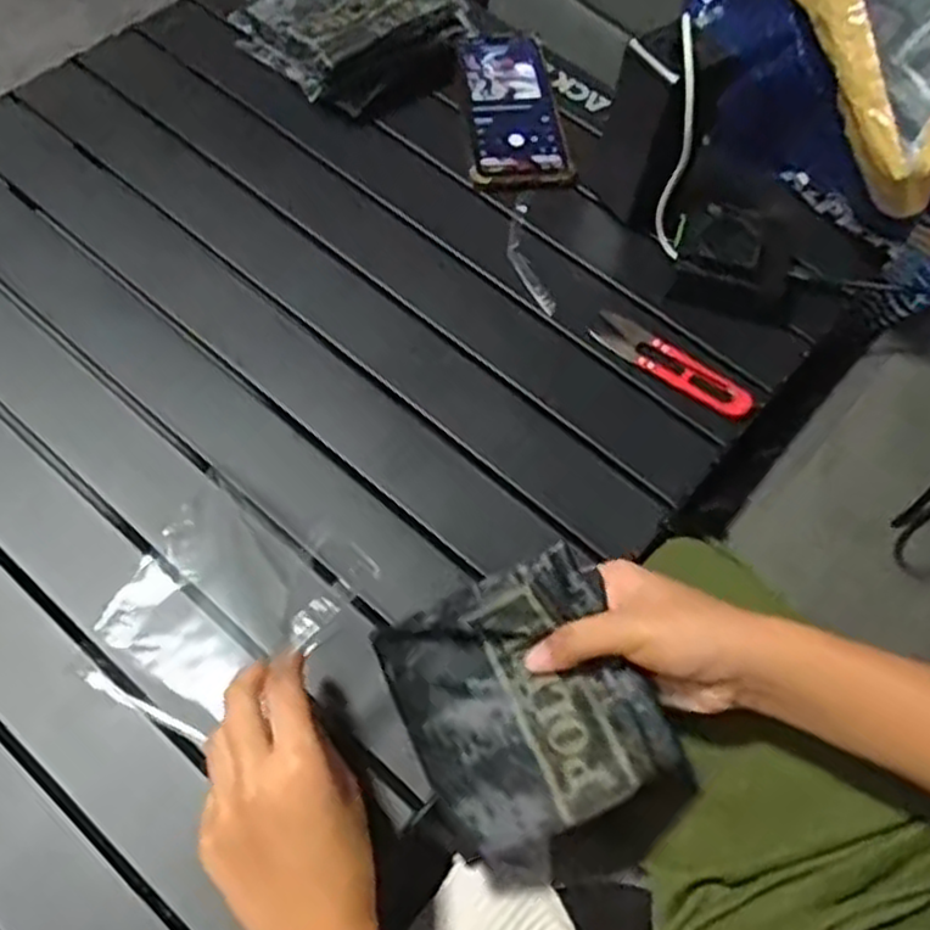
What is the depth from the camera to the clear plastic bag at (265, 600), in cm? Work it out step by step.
Edges: (338, 538), (179, 735)
Actual size across the line of sight ≈ 14.2 cm
Size in pixels = sqrt((338 - 179)^2 + (735 - 538)^2) = 253 px
Focal length ≈ 860 px
Distance from the camera = focal length * actual size / size in pixels = 860 * 14.2 / 253 = 48.3 cm
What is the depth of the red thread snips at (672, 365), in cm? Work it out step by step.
Edges: (598, 316), (755, 407)
Actual size across the line of sight ≈ 12.3 cm
Size in pixels = sqrt((755 - 598)^2 + (407 - 316)^2) = 181 px
Distance from the camera = focal length * actual size / size in pixels = 860 * 12.3 / 181 = 58.4 cm
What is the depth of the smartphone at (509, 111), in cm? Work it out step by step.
Edges: (508, 35), (524, 188)
Actual size across the line of sight ≈ 12.3 cm
Size in pixels = sqrt((524 - 508)^2 + (188 - 35)^2) = 154 px
Distance from the camera = focal length * actual size / size in pixels = 860 * 12.3 / 154 = 68.7 cm
